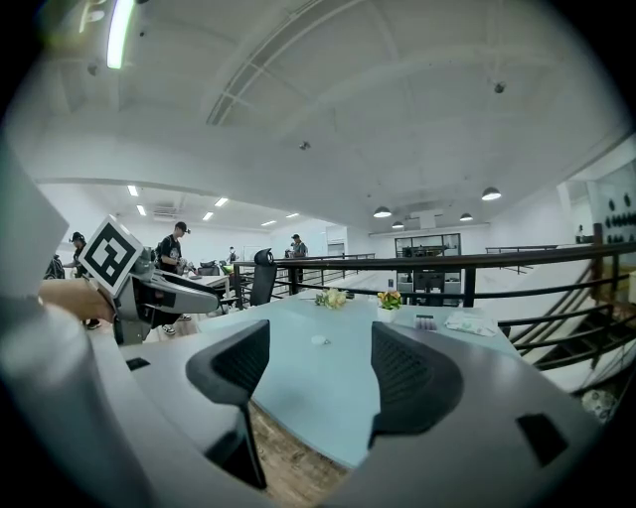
Depth-wise, how much farther is point <264, 146> than point <356, 334>? In inches, please. A rough figure will do. Reply in plain English.
Answer: That's about 83 inches.
The tape measure at <319, 340> from the flowers at <334, 297>, distance? In inches, please. A rough figure will do. Reply in plain English.
Answer: Straight line: 14 inches.
What's the depth of the tape measure at <319, 340> in this frame? In inches, please. A rough figure will do. Reply in plain English.
Answer: The tape measure at <319, 340> sits about 19 inches away.
What's the z-distance of the flowers at <334, 297> from the camera? In inches, please. A rough figure will do. Reply in plain English.
Answer: 33 inches.
What's the depth to point <417, 156>? In inches, please. A rough figure will do. Reply in plain English.
Answer: Estimated at 116 inches.
Which of point <373, 124> and point <355, 340> is the camera farther from? Reply in plain English.
Answer: Point <373, 124>, I'd say.
Depth of point <255, 131> from the viewer? In inches, please. A rough figure will do. Reply in plain English.
Answer: Point <255, 131> sits about 94 inches away.
